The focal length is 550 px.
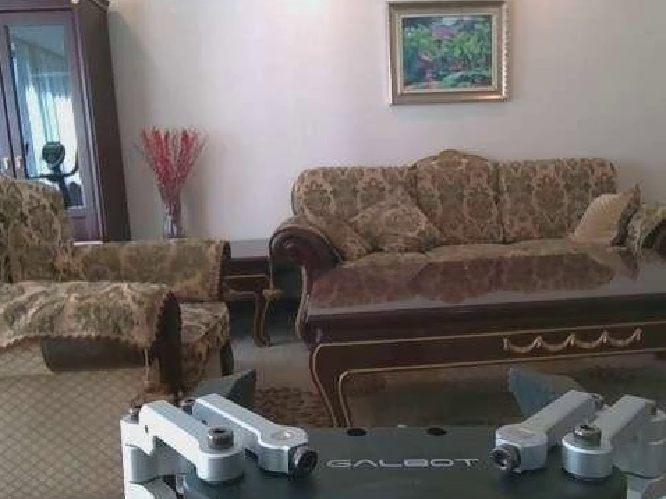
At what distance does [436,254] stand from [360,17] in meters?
1.661

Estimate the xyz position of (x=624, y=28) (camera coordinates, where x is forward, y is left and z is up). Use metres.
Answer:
(3.584, -1.958, 1.482)

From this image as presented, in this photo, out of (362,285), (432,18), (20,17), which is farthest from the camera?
(432,18)

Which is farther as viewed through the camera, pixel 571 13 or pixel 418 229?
pixel 571 13

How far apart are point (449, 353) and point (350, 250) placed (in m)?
1.302

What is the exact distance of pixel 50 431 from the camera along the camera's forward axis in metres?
1.505

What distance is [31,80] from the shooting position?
3.273 metres

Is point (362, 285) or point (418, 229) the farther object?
point (418, 229)

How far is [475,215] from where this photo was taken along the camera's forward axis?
11.203 feet

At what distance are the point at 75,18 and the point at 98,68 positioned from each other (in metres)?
0.302

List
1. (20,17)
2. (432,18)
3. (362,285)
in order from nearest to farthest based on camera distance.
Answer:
(362,285) → (20,17) → (432,18)

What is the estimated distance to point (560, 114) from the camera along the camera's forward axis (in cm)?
366.1

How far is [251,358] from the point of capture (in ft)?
9.368

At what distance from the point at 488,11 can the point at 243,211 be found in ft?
6.852

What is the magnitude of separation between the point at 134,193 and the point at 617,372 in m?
3.055

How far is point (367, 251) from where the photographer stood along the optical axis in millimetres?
3073

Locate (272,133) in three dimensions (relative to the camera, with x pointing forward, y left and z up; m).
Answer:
(3.671, 0.398, 0.771)

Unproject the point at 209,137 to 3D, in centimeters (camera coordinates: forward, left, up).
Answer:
(367.1, 81.1, 74.1)

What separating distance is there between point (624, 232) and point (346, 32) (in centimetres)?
211.1

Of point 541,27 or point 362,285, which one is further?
point 541,27

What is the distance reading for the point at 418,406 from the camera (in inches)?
85.06

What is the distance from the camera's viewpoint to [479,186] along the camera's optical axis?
343.5 centimetres

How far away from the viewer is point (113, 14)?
11.647ft
